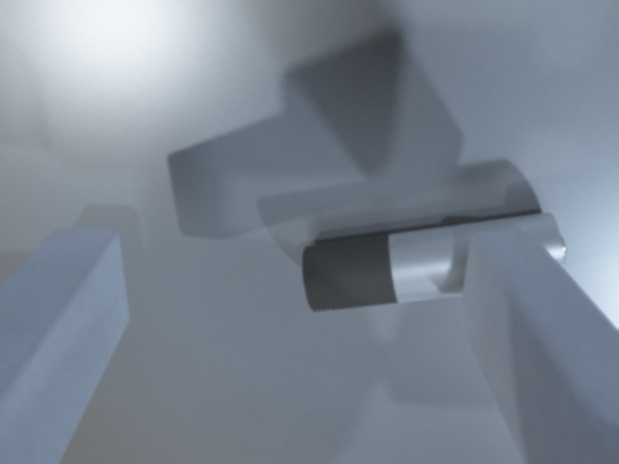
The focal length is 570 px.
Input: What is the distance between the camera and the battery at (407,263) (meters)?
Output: 0.112 m
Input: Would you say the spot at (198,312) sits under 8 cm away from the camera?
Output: no
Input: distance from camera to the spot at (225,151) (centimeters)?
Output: 11.8 cm
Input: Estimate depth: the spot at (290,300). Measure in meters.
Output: 0.135 m
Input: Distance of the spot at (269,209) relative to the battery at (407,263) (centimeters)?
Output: 3.2 cm
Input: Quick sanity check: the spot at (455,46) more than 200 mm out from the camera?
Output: no
